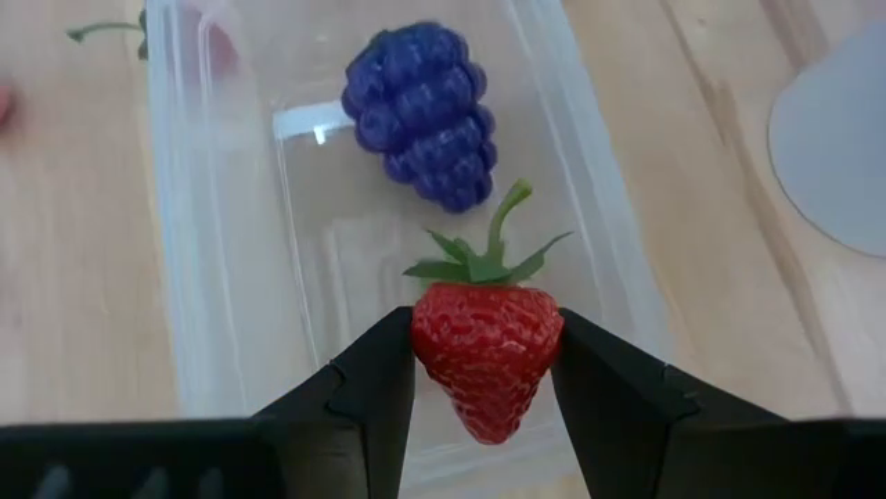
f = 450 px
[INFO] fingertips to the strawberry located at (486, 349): 2 cm.
